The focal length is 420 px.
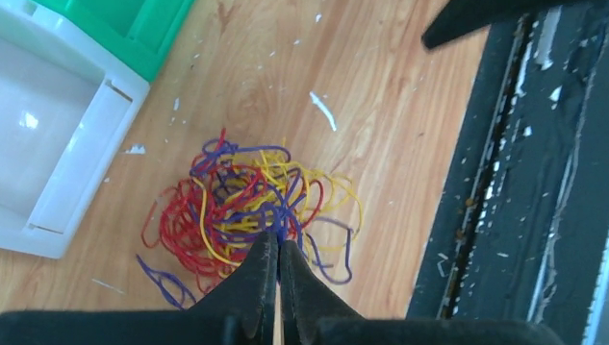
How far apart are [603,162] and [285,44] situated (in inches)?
11.35

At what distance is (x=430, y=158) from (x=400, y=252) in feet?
0.254

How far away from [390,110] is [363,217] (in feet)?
0.283

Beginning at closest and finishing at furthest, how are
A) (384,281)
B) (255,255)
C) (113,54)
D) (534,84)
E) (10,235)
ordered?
(255,255) → (10,235) → (113,54) → (384,281) → (534,84)

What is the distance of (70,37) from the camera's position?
0.208 meters

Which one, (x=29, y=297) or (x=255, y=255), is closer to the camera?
(x=255, y=255)

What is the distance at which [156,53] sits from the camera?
256 mm

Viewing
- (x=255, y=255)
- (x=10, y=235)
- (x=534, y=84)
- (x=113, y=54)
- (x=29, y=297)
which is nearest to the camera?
(x=255, y=255)

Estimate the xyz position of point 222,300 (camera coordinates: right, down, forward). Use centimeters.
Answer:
(-1.7, 2.7, 8.4)

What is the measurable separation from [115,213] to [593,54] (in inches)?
16.23

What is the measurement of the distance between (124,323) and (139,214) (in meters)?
0.263

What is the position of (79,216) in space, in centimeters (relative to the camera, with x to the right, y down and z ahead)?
(-13.5, 2.6, 24.0)

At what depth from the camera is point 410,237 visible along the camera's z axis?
0.322 meters

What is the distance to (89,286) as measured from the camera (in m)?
0.263

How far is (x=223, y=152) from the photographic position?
283 millimetres

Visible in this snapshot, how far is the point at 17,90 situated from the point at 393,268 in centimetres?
29.1

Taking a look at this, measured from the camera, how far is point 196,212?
0.872 ft

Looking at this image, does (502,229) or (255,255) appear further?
(502,229)

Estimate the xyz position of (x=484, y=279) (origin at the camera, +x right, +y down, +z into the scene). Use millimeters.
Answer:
(142, 85, 333)

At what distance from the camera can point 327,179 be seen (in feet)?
1.018

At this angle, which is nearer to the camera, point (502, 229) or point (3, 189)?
point (3, 189)

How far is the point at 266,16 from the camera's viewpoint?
312 mm

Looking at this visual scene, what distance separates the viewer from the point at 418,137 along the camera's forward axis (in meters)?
0.332
